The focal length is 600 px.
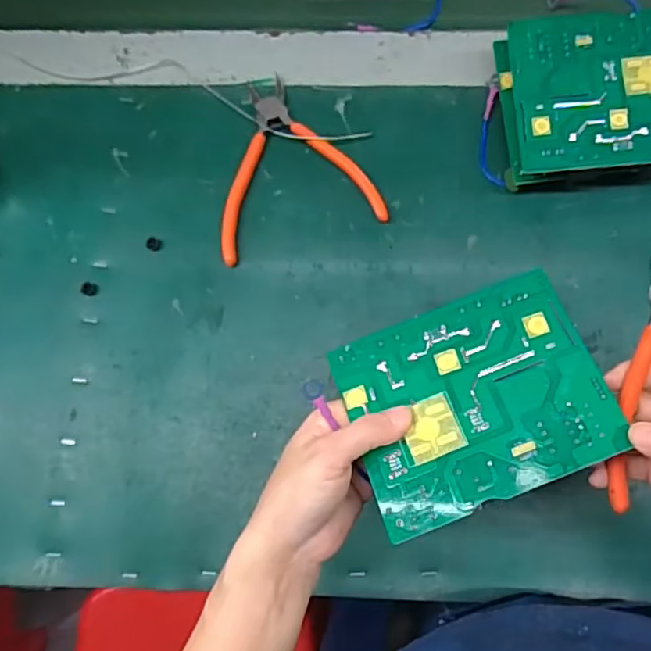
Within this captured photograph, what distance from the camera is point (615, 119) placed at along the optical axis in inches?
15.94

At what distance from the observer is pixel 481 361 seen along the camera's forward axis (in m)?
0.316

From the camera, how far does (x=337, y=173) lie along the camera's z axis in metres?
0.483

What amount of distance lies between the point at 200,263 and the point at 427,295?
177 mm

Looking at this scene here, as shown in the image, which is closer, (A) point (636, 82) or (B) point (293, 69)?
(A) point (636, 82)

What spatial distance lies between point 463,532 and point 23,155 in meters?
0.455

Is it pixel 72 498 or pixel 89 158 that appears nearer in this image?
pixel 72 498

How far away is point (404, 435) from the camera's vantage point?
306mm

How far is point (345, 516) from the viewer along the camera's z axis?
1.044 feet

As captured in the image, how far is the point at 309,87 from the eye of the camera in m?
0.501

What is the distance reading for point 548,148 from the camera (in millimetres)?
409

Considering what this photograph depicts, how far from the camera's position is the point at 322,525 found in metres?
0.300

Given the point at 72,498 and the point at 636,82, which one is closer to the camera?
the point at 636,82

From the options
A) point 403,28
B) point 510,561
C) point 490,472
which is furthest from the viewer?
point 403,28

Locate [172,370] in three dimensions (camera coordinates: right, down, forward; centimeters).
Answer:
(-11.3, 3.5, 47.6)

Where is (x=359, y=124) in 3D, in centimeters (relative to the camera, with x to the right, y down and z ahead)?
(3.0, -15.6, 48.9)

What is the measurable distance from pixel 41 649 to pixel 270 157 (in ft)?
3.635

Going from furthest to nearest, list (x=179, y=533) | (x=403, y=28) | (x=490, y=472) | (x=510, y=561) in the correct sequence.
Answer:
(x=403, y=28) → (x=179, y=533) → (x=510, y=561) → (x=490, y=472)

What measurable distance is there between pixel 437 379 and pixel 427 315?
40mm

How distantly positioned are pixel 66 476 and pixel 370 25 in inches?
16.70

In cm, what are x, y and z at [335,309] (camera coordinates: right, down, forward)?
(1.0, -1.1, 46.7)

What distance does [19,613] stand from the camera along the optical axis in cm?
113.4

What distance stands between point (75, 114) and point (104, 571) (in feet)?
1.162
